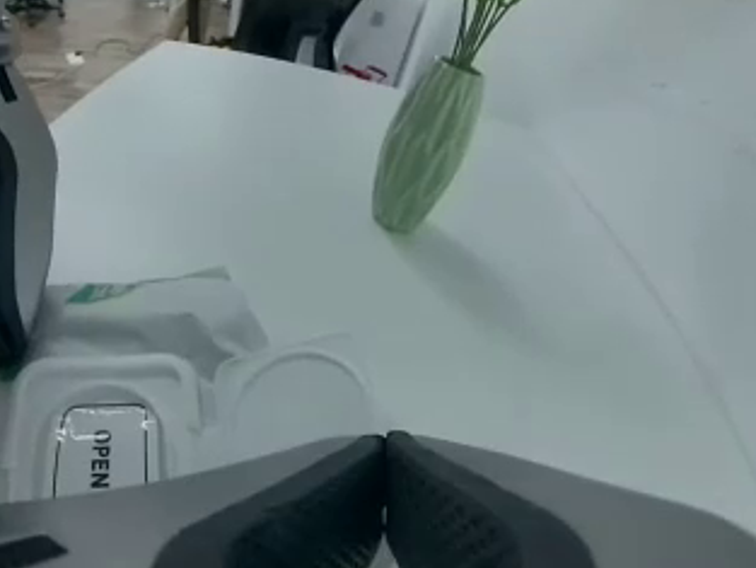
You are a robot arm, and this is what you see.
[INFO] the vase span across: 5.2 centimeters.
[INFO] camera depth of the vase: 22.6 centimeters.
